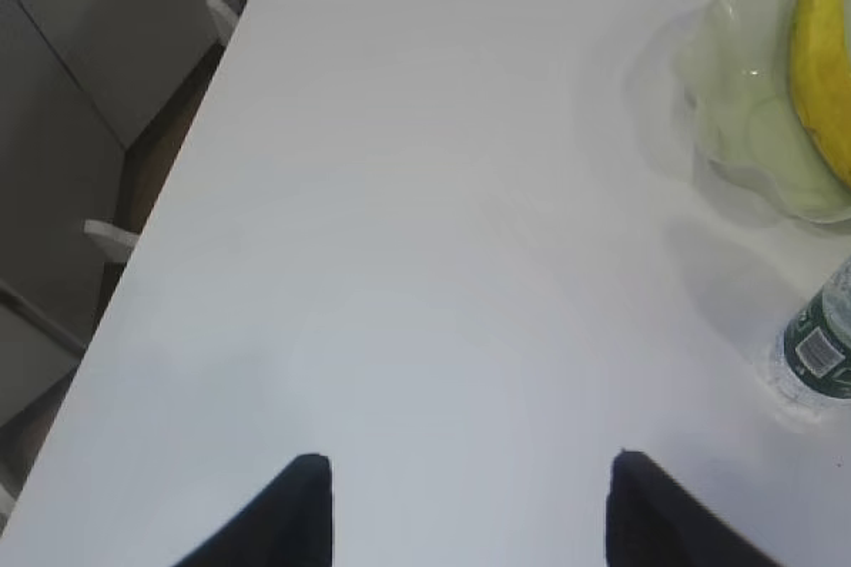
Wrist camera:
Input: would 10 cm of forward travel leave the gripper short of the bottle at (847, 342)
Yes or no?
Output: Yes
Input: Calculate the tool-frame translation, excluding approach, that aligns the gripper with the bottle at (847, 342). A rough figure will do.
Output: Right by 19 cm; down by 7 cm
